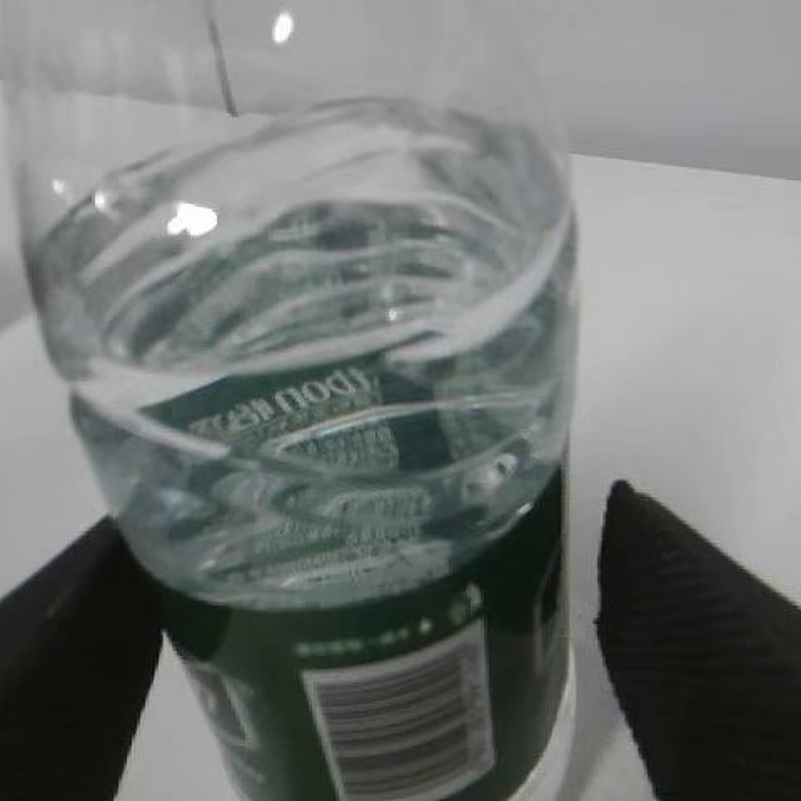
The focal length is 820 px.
Q1. Determine whether the bottle located at <382, 634> is within 1 cm of the end-effector fingertips. Reply YES or NO.
A1. NO.

